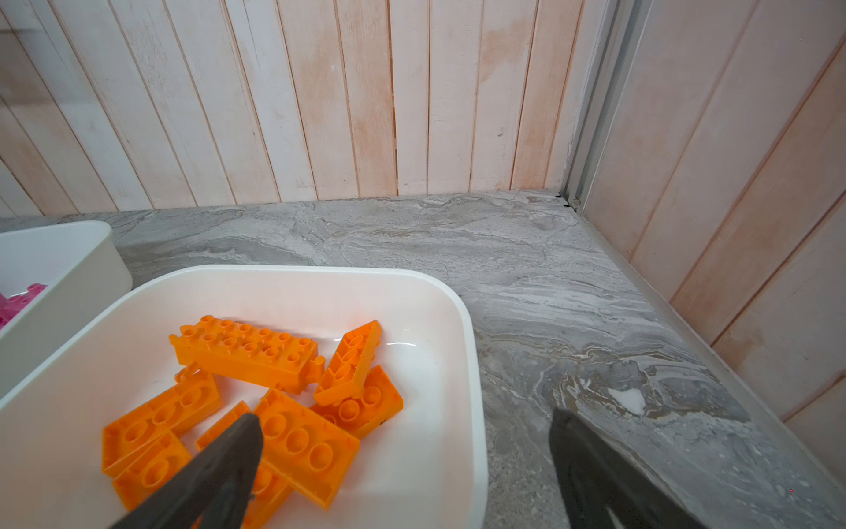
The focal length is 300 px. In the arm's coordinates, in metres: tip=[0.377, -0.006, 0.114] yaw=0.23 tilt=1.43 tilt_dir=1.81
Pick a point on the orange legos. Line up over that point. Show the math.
Orange legos: pixel (302, 440)
Where the gripper would land: below the image
Gap right in the image ≈ -0.061 m
Gap up in the image ≈ 0.035 m
Image right, in the arm's axes = (cos(yaw), sin(yaw)) = (cos(0.23), sin(0.23)) = (0.974, 0.228)
Image up, in the arm's axes = (-sin(yaw), cos(yaw)) = (-0.228, 0.974)
Move = gap right × image right + gap up × image up = -0.061 × (0.974, 0.228) + 0.035 × (-0.228, 0.974) = (-0.067, 0.020) m
Goal = tip + move = (0.377, -0.006) + (-0.067, 0.020) = (0.310, 0.014) m
Length of the move = √((-0.067)² + 0.020²) = 0.070 m
Lined up before moving (within 0.02 m)? 0.070 ≥ 0.02, so no
